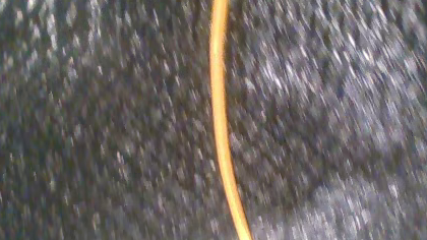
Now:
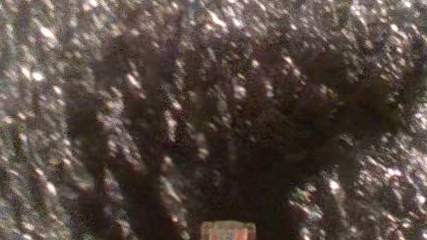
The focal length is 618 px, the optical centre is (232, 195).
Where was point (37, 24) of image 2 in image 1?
out of view
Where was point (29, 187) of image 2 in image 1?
out of view
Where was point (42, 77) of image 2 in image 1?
out of view
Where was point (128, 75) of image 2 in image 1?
out of view
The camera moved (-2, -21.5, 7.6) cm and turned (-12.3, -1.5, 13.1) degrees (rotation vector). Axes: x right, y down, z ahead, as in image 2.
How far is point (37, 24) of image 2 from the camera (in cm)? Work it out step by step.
In image 1: out of view, so can't triangulate
Depth by eye: about 11.6 cm
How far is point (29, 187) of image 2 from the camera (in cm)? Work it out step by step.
In image 1: out of view, so can't triangulate
Depth by eye: about 12.9 cm
